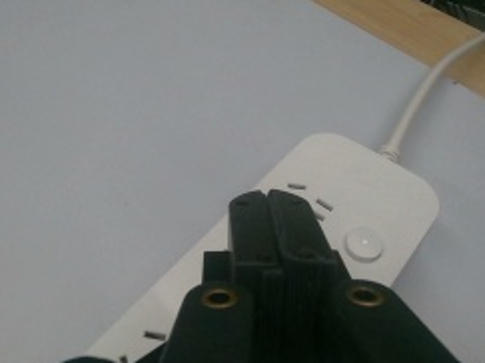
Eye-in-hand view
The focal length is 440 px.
- Estimate how far from the lens the round button is. Measure in centimetres. Number only.
= 16.7
- What is the direct line distance between the round button located at [364, 244] and the power strip located at [374, 202] (centimetres)? Number only.
= 2.2
- For the round button, is its width over 3 centimetres? (Y/N)
= N
- camera to the power strip distance pls
Measure in centimetres. Number only.
= 17.9
